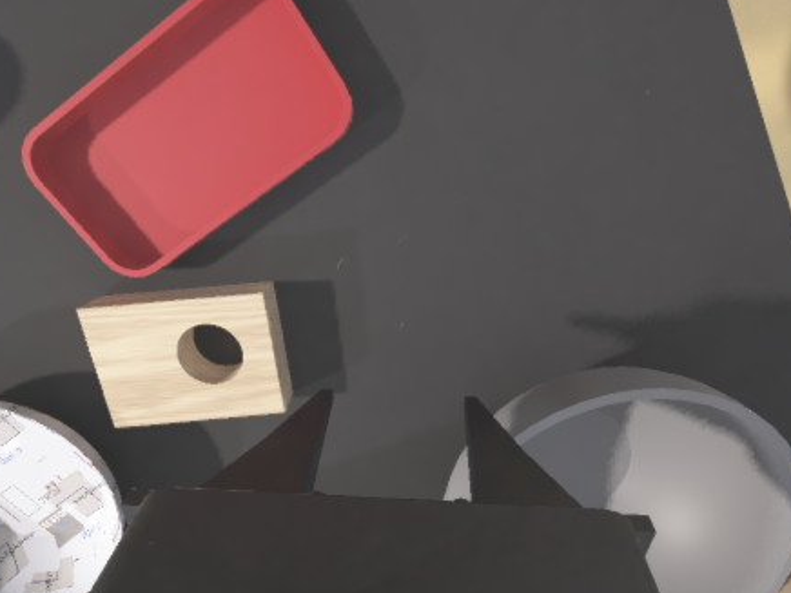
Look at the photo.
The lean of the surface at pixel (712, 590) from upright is 9°.
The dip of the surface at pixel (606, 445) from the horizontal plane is 0°.
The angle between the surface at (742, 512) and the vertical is 17°.
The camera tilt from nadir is 16°.
